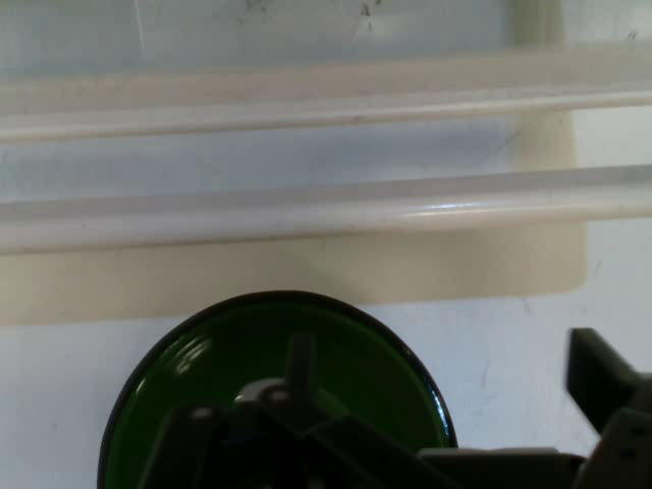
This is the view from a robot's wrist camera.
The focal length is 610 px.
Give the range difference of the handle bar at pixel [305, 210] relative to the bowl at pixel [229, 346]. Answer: -5.4 cm
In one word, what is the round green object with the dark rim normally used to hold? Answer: Food
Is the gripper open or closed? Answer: The gripper is open.
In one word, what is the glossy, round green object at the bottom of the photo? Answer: Bowl
